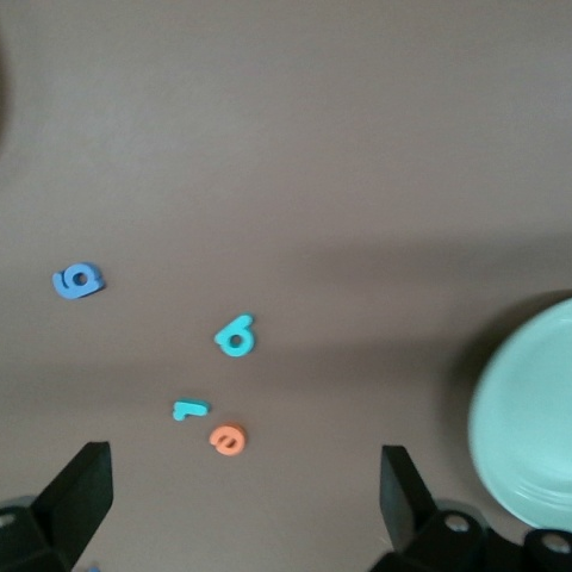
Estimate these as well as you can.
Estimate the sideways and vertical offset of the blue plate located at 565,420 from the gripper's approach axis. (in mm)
Right 230 millimetres, down 63 millimetres.
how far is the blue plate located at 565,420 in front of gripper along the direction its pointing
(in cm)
17.7 centimetres.
